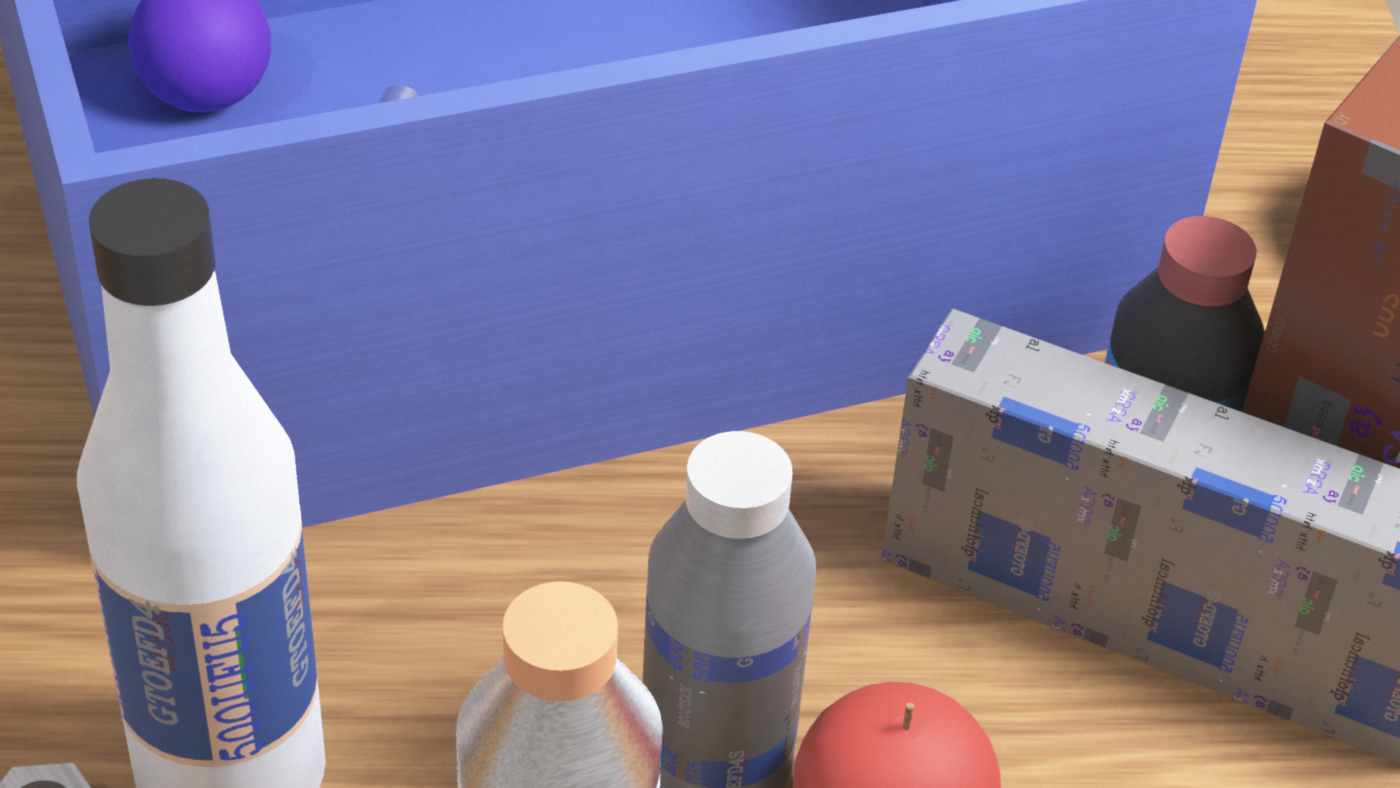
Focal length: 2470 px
Question: How far is the ball seen at 200,50 to the spot at 734,690 in inches?
Answer: 15.3 inches

Question: Is the ball seen at 200,50 farther from the camera than the spot at 1079,533?
Answer: Yes

Question: Measure how far the spot at 380,66 and the bottle seen at 193,518 are from each other. Give it in inches.
Answer: 16.3 inches

